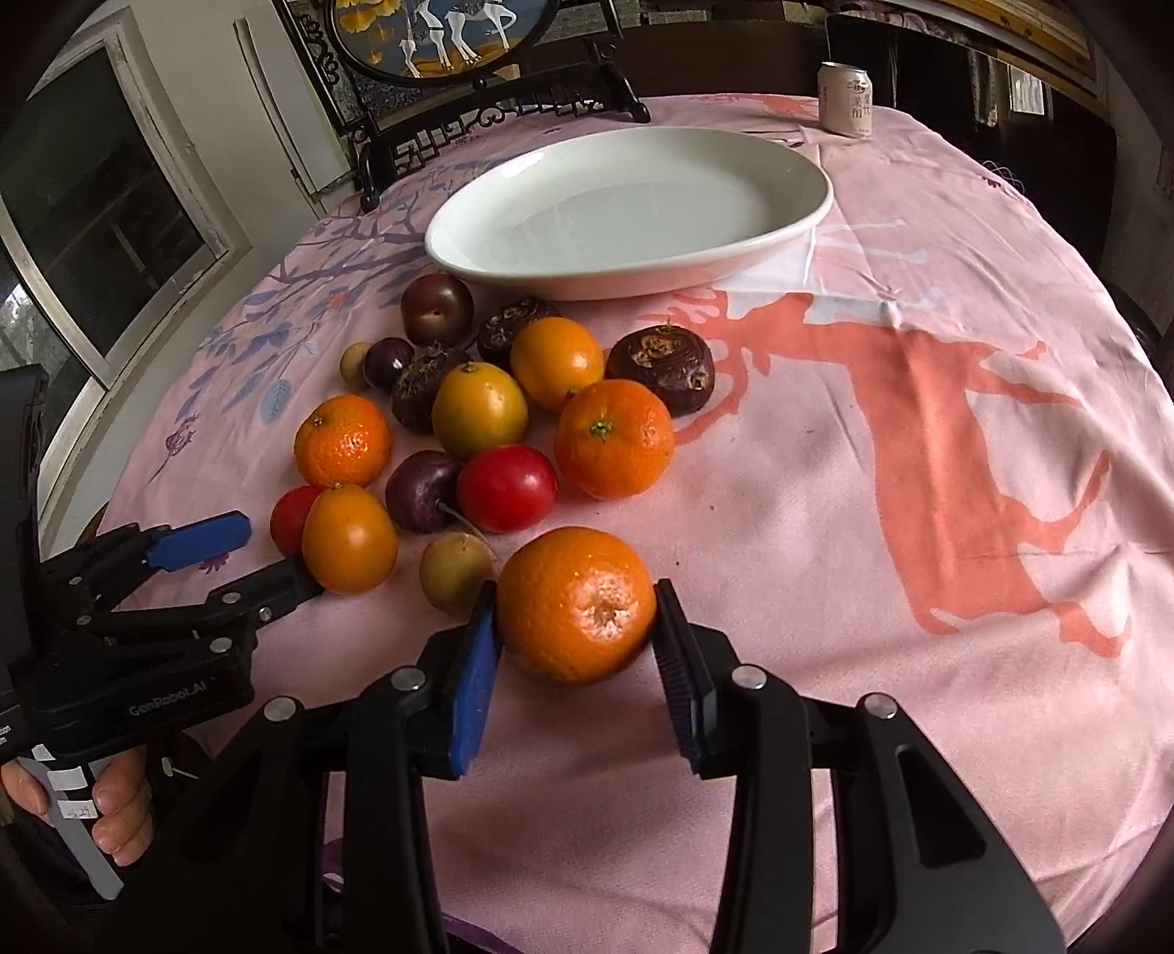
[request] From the camera's viewpoint, does the mandarin at <577, 602> sit closer or farther than the empty white plate at <630, 205>?
[reply] closer
[request] Would a 60 mm gap between the fingers be wide enough for the mandarin at <577, 602>? (yes/no)
[reply] yes
[request] in the photo, does the empty white plate at <630, 205> have to go down or up to get to the mandarin at <577, 602>?
[reply] down
